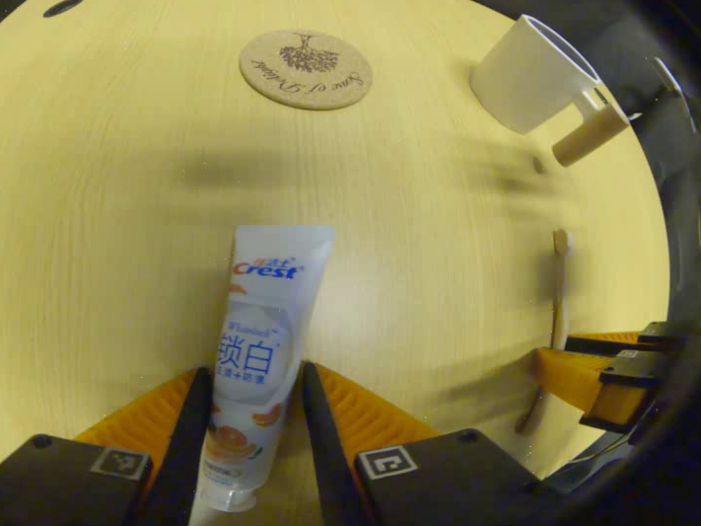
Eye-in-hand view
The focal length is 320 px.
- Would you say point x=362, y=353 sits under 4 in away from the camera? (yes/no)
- no
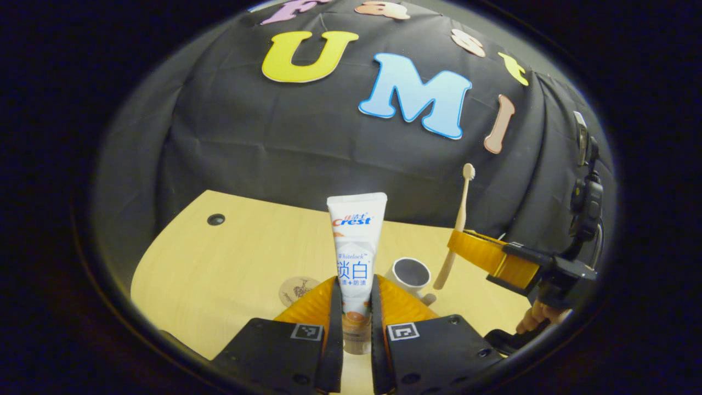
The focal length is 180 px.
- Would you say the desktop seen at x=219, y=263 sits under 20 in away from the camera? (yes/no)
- yes
